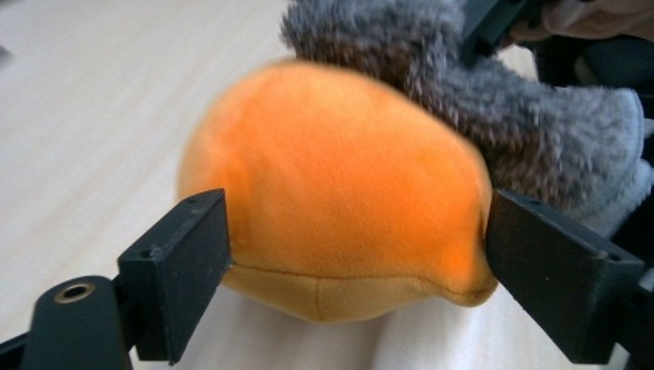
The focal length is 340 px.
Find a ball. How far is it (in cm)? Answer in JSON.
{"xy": [340, 191], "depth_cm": 8.9}
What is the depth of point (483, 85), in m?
0.106
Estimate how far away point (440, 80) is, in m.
0.103
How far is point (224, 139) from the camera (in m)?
0.097
